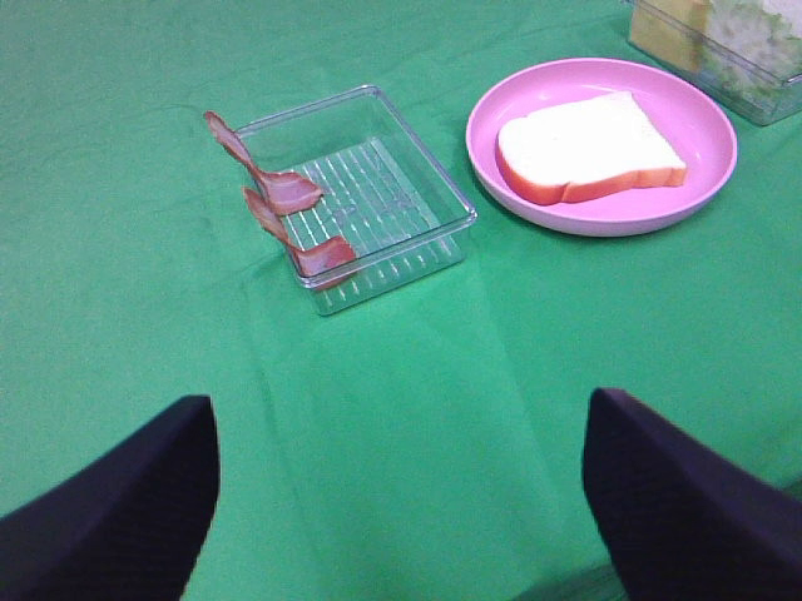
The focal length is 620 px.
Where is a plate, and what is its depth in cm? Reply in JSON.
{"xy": [689, 119], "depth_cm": 52.7}
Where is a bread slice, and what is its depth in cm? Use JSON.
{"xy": [580, 150], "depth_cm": 49.9}
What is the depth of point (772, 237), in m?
0.460
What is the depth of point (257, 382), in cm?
41.5
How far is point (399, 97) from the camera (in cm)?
61.2
